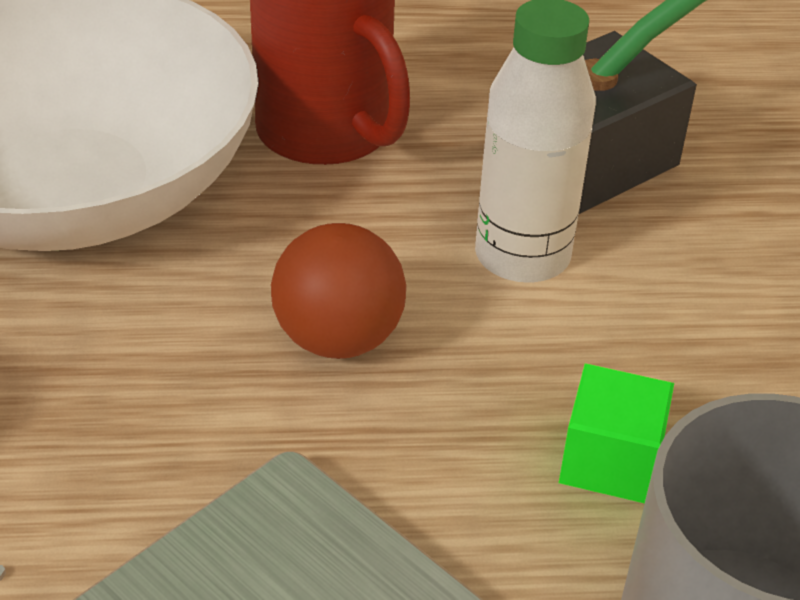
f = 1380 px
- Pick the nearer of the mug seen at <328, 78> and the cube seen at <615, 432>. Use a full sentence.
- Comparing the mug seen at <328, 78> with the cube seen at <615, 432>, the nearer to the camera is the cube.
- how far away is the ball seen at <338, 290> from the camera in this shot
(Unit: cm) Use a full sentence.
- In camera coordinates, the ball seen at <338, 290> has a depth of 55.1 cm.
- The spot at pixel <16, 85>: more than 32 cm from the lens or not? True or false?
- True
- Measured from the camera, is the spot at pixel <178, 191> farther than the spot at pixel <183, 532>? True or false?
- True
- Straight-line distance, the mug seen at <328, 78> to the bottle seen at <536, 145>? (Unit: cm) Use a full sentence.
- Going straight from the mug seen at <328, 78> to the bottle seen at <536, 145> covers 12.6 cm.
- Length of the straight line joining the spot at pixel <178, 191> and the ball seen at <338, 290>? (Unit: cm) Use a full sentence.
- In the real scene, the spot at pixel <178, 191> and the ball seen at <338, 290> are separated by 9.3 cm, point to point.
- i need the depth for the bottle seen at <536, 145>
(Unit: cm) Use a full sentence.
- The range from the camera to the bottle seen at <536, 145> is 57.8 cm.
